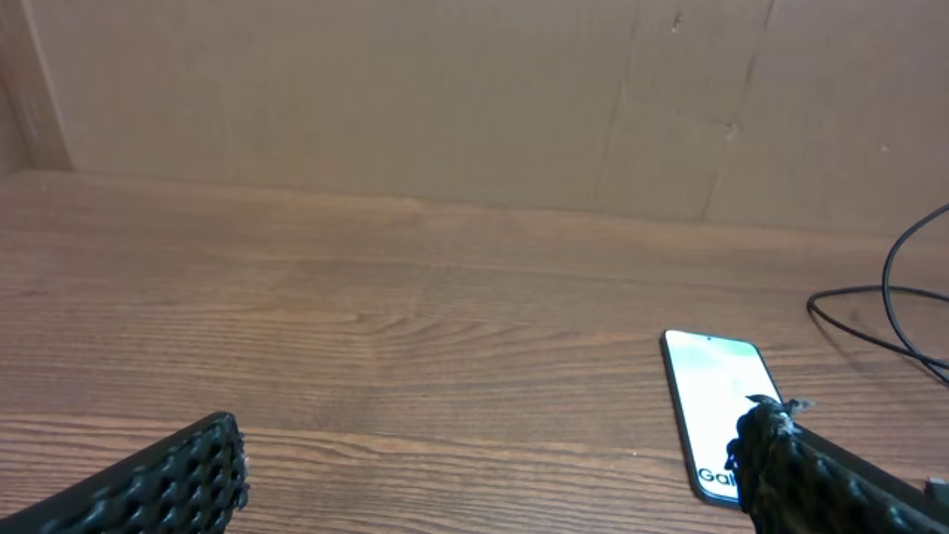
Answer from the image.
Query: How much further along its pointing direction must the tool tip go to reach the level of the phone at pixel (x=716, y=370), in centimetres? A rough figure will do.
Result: 22 cm
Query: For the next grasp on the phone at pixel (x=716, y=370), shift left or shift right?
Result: Right
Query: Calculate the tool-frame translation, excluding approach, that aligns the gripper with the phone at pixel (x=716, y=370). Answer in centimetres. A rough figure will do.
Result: 18 cm right, 16 cm down
